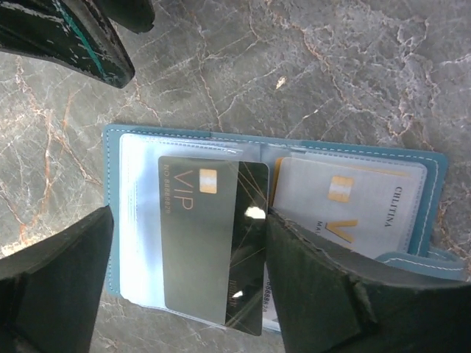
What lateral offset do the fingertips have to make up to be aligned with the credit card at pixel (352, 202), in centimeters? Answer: 7 centimeters right.
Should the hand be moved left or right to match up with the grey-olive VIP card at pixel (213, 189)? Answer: Right.
